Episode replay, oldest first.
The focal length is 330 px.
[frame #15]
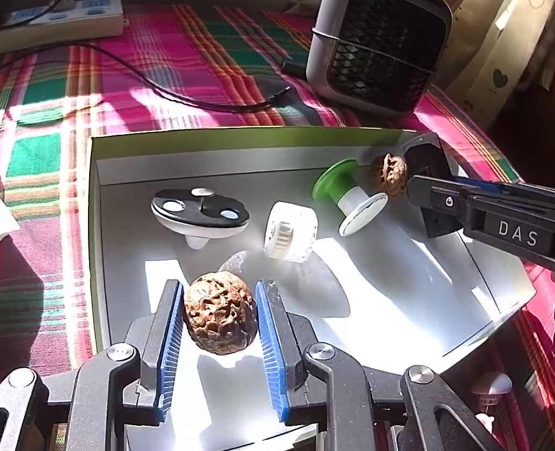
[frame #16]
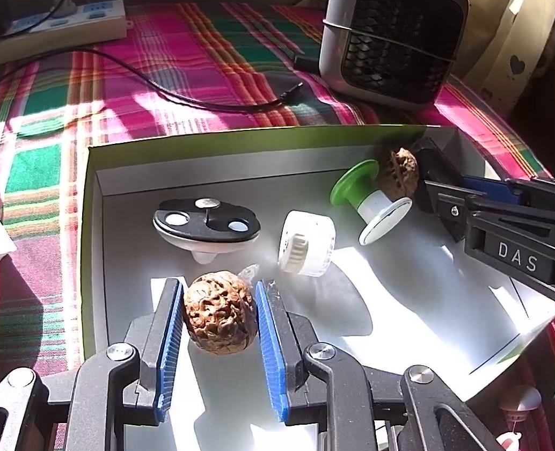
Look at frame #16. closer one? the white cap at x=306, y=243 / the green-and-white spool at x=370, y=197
The white cap, by the look of it.
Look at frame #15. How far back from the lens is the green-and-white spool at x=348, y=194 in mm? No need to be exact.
It's roughly 178mm from the lens.
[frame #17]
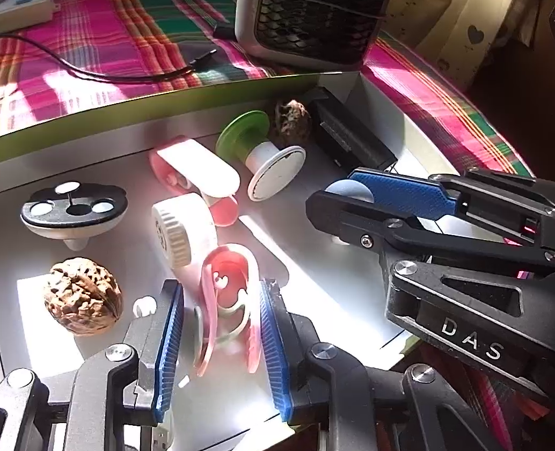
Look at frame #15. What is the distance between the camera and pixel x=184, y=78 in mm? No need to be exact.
Roughly 249mm.
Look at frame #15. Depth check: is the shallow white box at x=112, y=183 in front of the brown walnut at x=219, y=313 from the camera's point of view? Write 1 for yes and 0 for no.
0
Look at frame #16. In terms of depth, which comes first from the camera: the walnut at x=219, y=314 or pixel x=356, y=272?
the walnut at x=219, y=314
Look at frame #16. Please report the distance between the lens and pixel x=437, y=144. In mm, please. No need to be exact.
Approximately 217mm.
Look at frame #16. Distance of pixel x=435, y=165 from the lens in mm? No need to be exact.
Somewhere near 188mm.
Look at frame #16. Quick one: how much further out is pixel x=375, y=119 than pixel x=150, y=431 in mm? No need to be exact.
Pixel x=375, y=119 is farther by 154mm.
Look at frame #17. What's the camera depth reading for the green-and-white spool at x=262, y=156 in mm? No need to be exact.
Somewhere near 144mm.
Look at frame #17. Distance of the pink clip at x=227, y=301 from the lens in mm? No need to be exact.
I'd estimate 117mm.
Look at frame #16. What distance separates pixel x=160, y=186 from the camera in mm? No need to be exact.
160mm.
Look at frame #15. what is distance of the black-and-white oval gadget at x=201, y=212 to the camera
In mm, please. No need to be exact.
It's roughly 144mm from the lens.
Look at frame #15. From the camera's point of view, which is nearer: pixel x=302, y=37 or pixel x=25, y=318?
Pixel x=25, y=318 is nearer.
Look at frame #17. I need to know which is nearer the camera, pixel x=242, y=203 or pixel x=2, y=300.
That's pixel x=2, y=300.
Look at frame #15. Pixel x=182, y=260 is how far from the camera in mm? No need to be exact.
Approximately 150mm.
